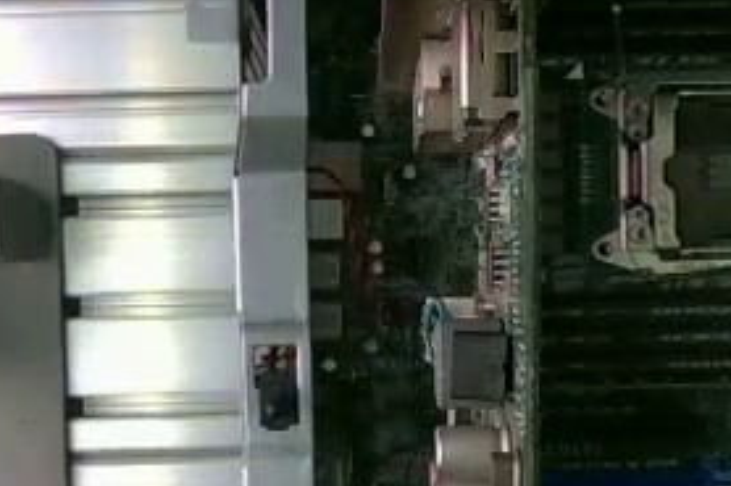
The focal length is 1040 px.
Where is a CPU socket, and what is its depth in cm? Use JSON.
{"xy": [724, 153], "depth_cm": 38.5}
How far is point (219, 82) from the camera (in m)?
0.402
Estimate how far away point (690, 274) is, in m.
0.387
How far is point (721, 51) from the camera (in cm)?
38.5
